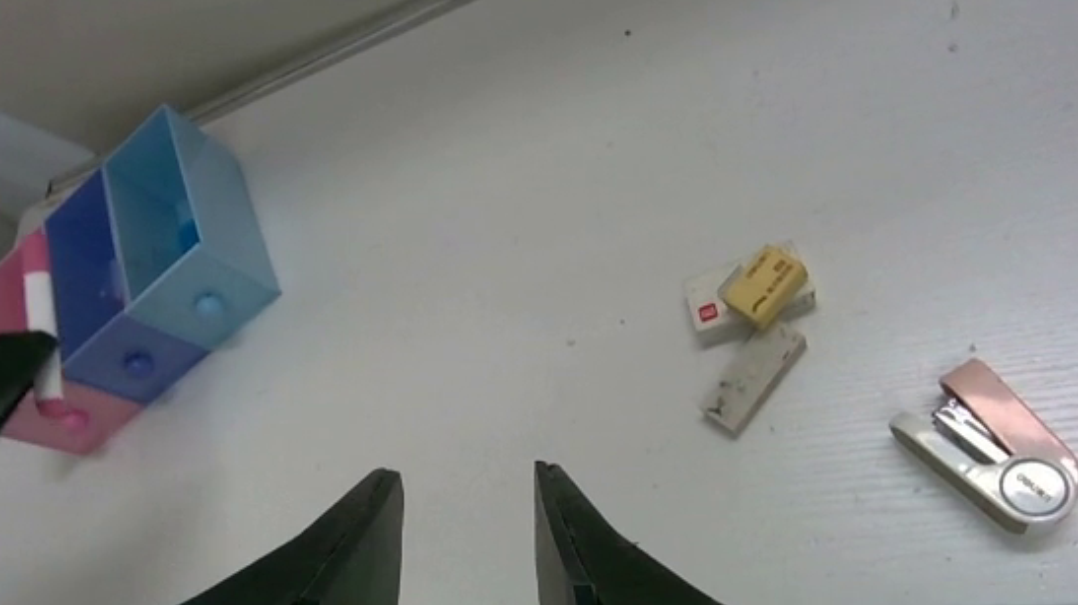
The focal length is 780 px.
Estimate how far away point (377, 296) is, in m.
0.51
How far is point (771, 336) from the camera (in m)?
0.36
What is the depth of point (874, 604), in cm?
31.0
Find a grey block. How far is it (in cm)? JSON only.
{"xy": [751, 381], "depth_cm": 35.4}
